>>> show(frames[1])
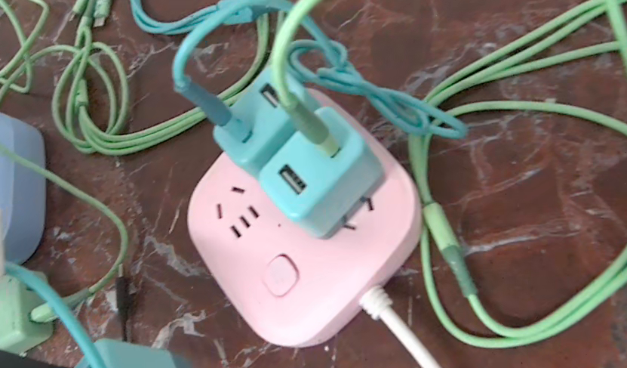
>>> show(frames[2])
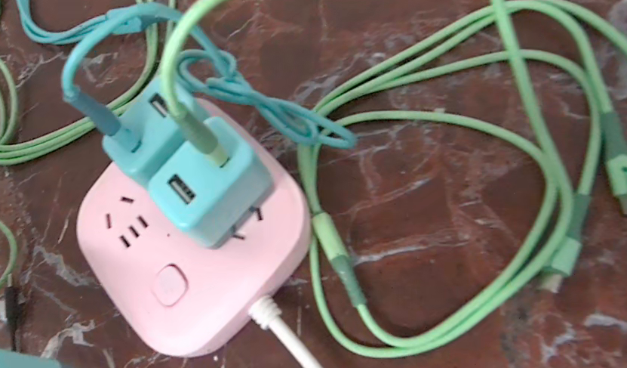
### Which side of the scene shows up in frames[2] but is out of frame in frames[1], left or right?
right

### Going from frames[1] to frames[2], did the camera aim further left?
no

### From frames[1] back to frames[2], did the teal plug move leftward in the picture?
yes

